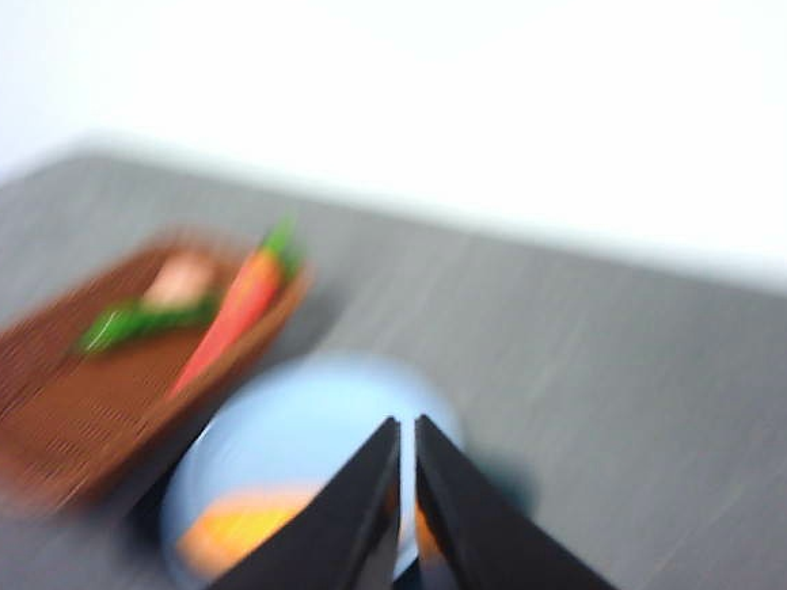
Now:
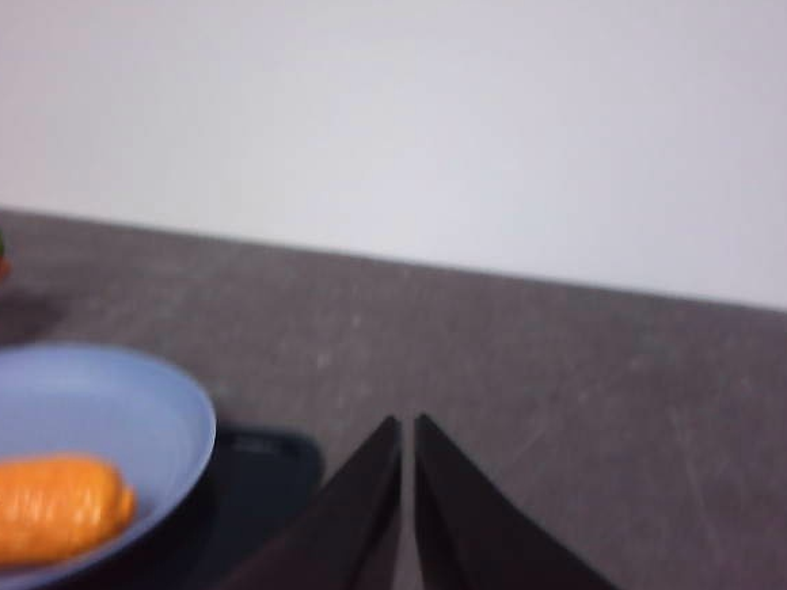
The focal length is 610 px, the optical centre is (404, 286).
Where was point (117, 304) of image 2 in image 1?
[378, 302]
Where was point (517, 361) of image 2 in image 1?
[738, 395]
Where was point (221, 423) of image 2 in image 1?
[462, 438]
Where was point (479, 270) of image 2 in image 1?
[711, 268]
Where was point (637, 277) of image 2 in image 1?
out of view
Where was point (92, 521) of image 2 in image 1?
hidden
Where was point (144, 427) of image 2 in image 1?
hidden
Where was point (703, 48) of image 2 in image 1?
out of view
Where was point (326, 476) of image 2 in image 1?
[545, 505]
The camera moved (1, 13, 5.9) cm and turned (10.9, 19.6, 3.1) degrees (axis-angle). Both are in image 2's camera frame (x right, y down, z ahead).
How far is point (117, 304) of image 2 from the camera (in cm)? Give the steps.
Match in image 1: (378, 302)
Lens distortion: small
Corrected for the turn = (378, 302) rotated by (-10.9, -19.6, -3.1) degrees = (157, 435)
Shift in y = 435 − 304 = 131 px
Pixels from centre = 435 − 286 = 149 px
Depth = (focal length × move down − pixels from centre × move ahead) / shift = (610 × 13 − 149 × 5.9) / 131 = (7930 − 879.1) / 131 = 7050.9 / 131 = 53.8 cm
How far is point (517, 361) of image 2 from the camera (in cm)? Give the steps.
Match in image 1: (738, 395)
Lens distortion: small
Corrected for the turn = (738, 395) rotated by (-10.9, -19.6, -3.1) degrees = (518, 489)
Shift in y = 489 − 361 = 128 px
Pixels from centre = 489 − 286 = 203 px
Depth = (focal length × move down − pixels from centre × move ahead) / shift = (610 × 13 − 203 × 5.9) / 128 = (7930 − 1197.7) / 128 = 6732.3 / 128 = 52.6 cm
